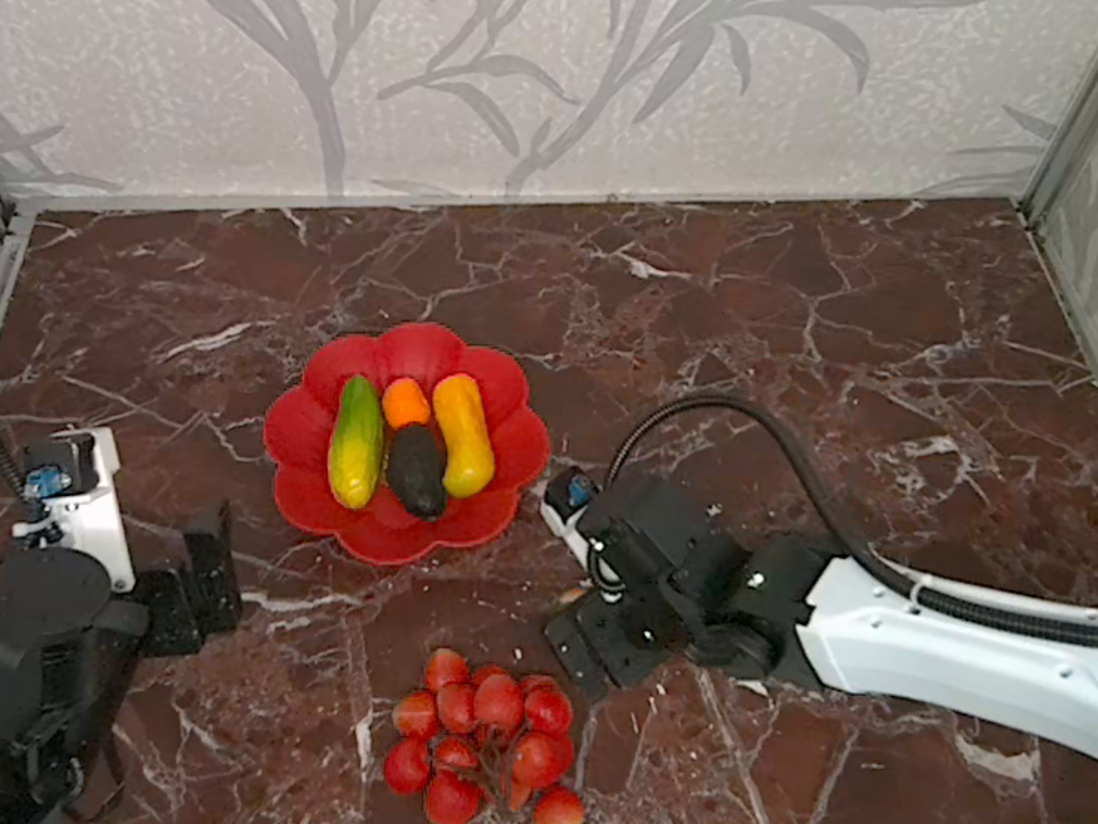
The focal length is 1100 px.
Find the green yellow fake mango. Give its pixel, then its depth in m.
(355, 434), 1.005 m
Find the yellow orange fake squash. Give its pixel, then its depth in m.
(471, 465), 0.980 m
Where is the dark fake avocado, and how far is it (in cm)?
(417, 459), 97.8 cm
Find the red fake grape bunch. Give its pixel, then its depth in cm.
(473, 738), 84.0 cm
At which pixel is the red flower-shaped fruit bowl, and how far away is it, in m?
(297, 434), 1.014 m
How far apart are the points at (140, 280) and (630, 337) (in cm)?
52.2
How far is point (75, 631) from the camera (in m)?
0.500
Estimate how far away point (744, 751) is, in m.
0.864
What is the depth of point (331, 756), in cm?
85.9
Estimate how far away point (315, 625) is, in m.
0.930
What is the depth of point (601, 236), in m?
1.217
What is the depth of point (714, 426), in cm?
105.6
